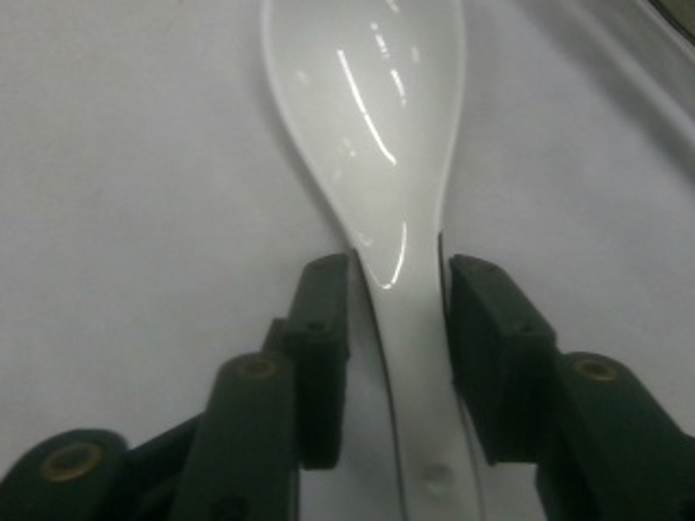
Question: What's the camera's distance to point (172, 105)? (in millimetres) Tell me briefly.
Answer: The estimated depth of point (172, 105) from the camera is 116 mm.

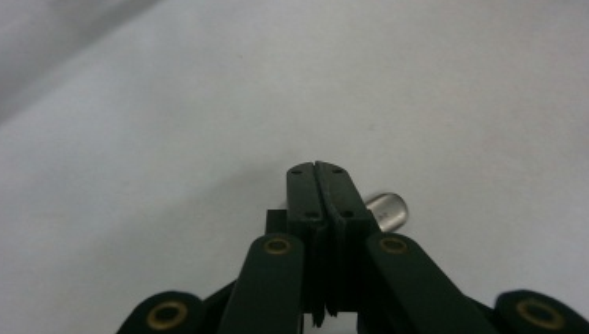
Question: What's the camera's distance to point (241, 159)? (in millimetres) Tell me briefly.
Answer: The estimated depth of point (241, 159) from the camera is 116 mm.

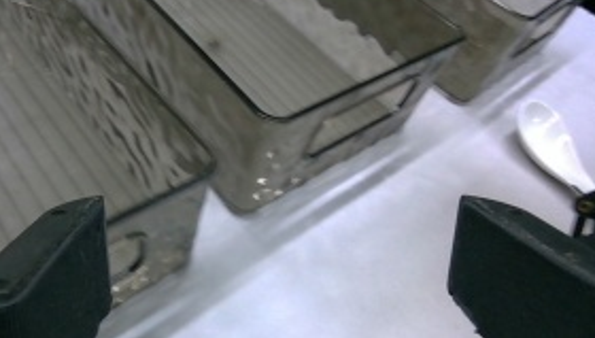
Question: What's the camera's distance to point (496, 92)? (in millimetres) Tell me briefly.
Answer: The estimated depth of point (496, 92) from the camera is 391 mm.

